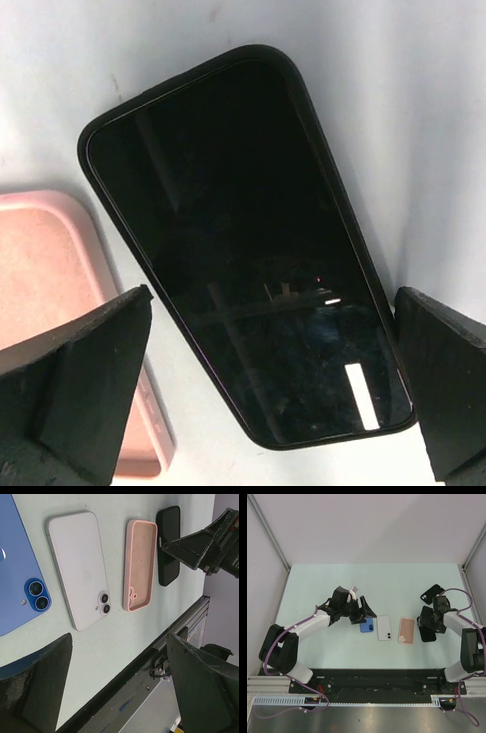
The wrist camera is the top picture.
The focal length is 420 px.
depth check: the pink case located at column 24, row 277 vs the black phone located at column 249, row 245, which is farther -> That's the pink case.
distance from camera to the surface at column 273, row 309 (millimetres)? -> Roughly 152 mm.
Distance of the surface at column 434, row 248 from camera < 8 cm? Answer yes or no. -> no
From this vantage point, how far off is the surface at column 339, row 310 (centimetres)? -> Somewhere near 14.7 cm.
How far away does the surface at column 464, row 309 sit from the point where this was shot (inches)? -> About 5.8 in.
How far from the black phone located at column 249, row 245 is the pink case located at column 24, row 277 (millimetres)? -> They're about 100 mm apart.
